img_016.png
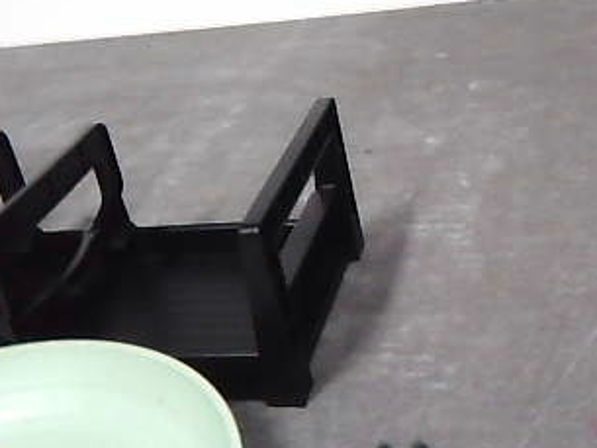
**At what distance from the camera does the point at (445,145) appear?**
About 518 millimeters

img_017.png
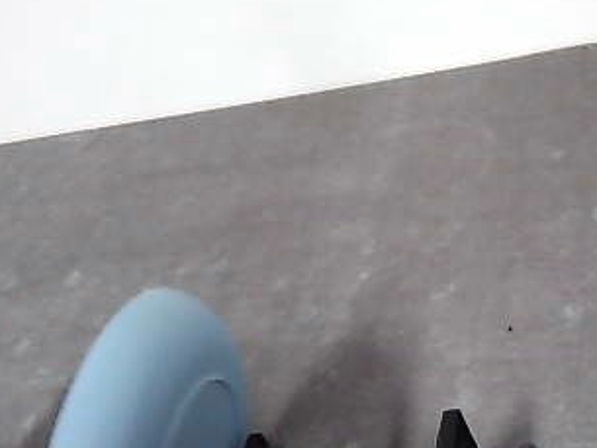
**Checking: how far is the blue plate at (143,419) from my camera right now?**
About 353 millimeters

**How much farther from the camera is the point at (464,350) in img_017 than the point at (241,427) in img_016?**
205 millimeters

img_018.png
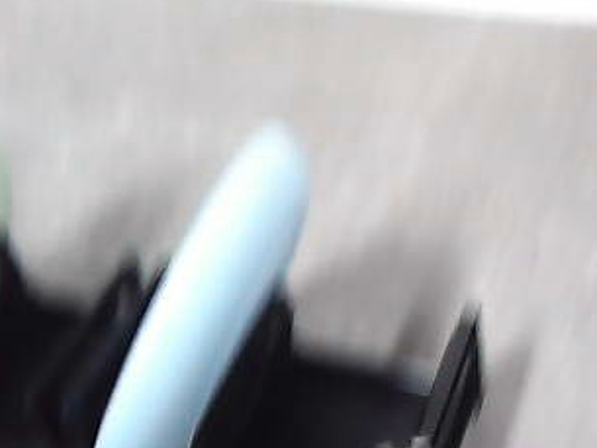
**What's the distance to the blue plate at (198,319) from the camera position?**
About 355 millimeters

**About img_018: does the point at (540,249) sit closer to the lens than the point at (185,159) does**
Yes

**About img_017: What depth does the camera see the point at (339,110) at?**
About 783 millimeters

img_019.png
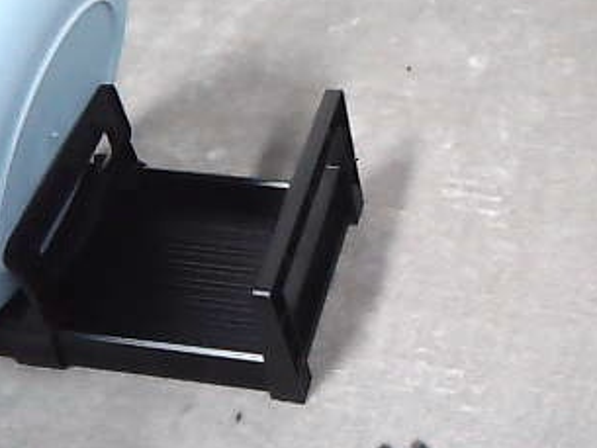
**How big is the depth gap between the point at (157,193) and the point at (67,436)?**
About 75 millimeters

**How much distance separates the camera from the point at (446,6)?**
About 555 millimeters

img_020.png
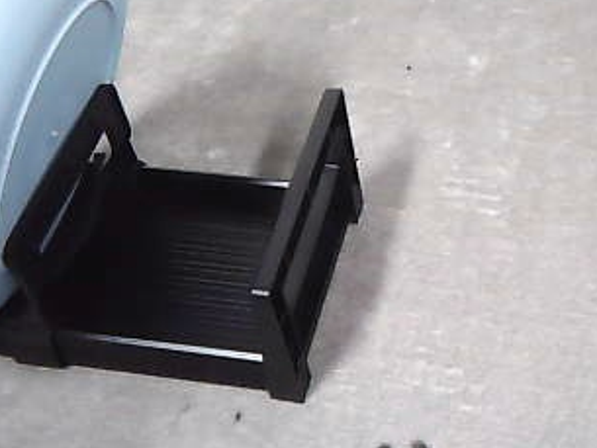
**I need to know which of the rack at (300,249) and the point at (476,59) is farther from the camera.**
The point at (476,59)

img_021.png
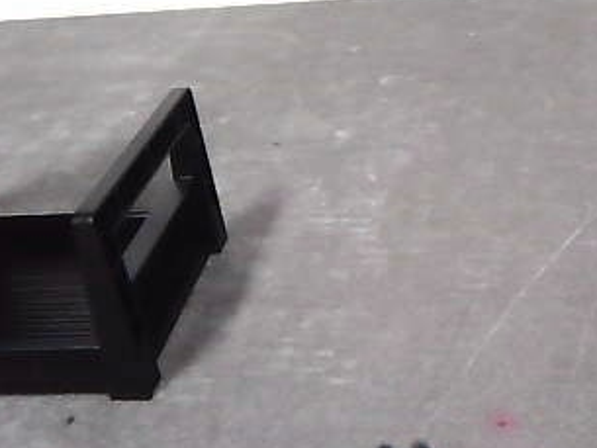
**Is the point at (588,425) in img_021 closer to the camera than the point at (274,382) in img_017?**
Yes

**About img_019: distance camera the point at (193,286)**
About 434 millimeters

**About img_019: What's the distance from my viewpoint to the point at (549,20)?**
About 531 millimeters

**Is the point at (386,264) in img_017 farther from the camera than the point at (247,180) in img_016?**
Yes

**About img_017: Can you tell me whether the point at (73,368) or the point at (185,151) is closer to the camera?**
The point at (73,368)

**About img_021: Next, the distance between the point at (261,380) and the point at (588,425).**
About 125 millimeters

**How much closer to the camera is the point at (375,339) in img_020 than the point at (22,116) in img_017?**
529 millimeters

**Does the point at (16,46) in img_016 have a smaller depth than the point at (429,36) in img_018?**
No

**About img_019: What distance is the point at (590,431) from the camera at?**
About 352 millimeters

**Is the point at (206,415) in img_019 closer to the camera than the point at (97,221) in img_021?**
No

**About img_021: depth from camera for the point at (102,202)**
About 313 millimeters

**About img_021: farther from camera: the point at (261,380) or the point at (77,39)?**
The point at (77,39)

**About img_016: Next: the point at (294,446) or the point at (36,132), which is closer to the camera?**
The point at (294,446)

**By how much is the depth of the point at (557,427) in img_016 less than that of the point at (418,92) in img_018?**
418 millimeters

